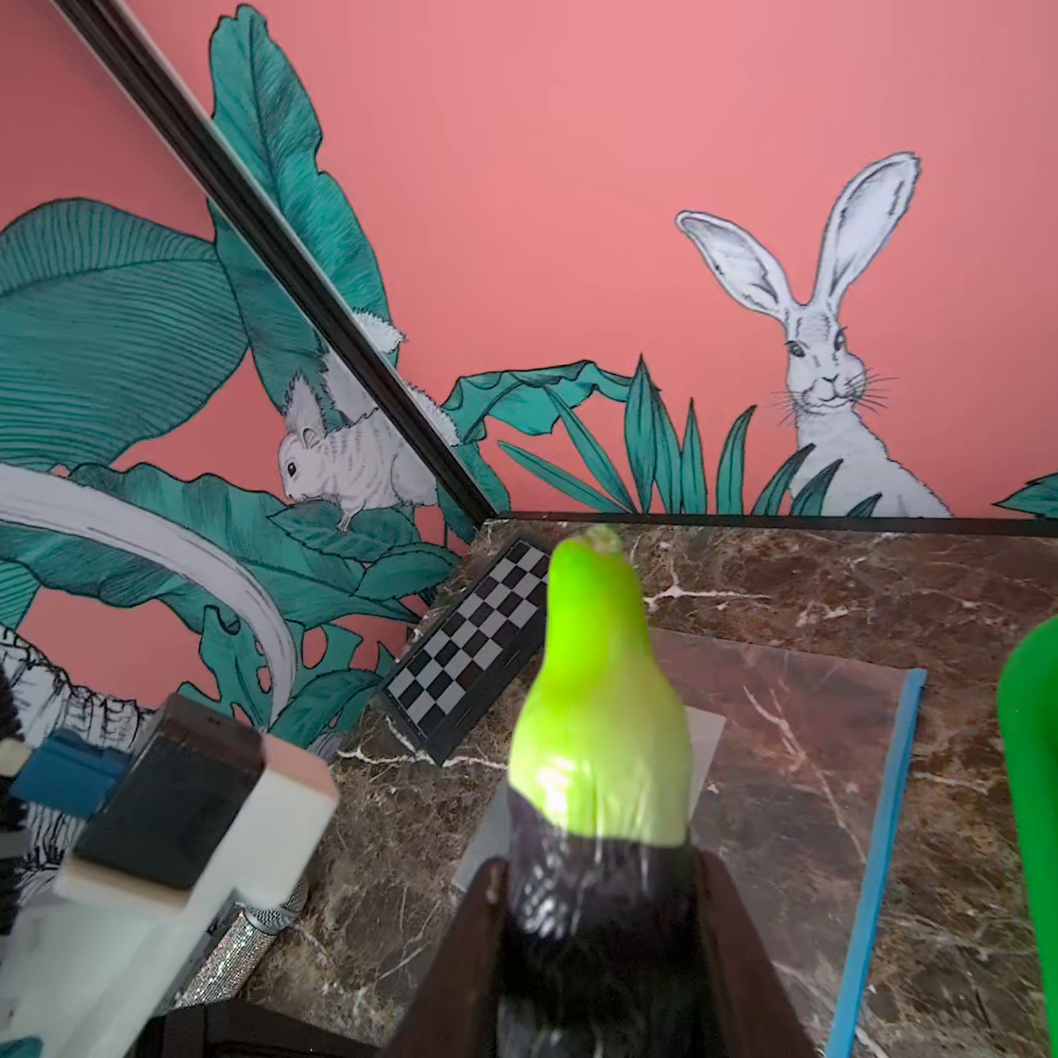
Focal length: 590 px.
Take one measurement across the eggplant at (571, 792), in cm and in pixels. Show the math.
Actual span ≈ 2.5 cm
Opposite edges: (508, 792), (687, 792)
Span in pixels = 687 - 508 = 179 px
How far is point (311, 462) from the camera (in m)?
0.71
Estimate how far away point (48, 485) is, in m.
0.53
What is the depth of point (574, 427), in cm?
68.1
